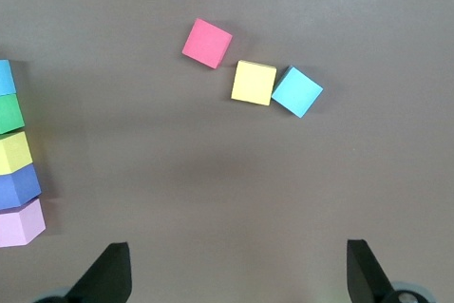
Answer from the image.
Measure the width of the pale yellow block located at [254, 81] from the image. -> A gripper closing on the pale yellow block located at [254, 81] needs an opening of about 6.0 centimeters.
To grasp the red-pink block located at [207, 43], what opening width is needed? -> The true width of the red-pink block located at [207, 43] is 6.0 centimeters.
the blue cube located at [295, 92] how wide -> Side to side, the width of the blue cube located at [295, 92] is about 6.3 centimeters.
